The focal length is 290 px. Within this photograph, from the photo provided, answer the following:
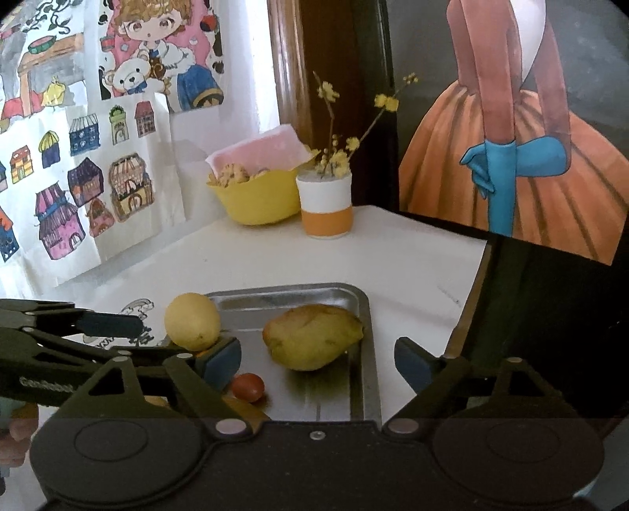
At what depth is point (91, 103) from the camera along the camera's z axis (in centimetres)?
29.5

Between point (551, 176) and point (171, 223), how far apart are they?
2.539 ft

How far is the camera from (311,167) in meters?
0.45

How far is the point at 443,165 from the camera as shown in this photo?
609 millimetres

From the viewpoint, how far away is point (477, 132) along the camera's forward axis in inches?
20.35

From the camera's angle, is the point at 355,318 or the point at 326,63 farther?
the point at 326,63

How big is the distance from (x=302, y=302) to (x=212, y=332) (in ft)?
0.33

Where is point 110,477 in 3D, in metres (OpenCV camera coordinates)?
(-0.037, 0.036, 0.032)

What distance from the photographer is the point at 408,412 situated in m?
0.06

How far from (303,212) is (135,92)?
14.29 inches

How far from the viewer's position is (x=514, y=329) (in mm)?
648

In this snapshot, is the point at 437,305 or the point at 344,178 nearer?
the point at 437,305

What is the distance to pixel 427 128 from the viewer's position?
0.58 meters

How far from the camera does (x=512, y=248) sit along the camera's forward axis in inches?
23.23

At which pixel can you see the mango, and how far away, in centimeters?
[313, 337], 20.6 centimeters

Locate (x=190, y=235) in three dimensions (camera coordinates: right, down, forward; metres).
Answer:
(-0.240, -0.068, 0.522)

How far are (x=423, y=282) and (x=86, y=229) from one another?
1.599ft

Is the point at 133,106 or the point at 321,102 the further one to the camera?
the point at 321,102
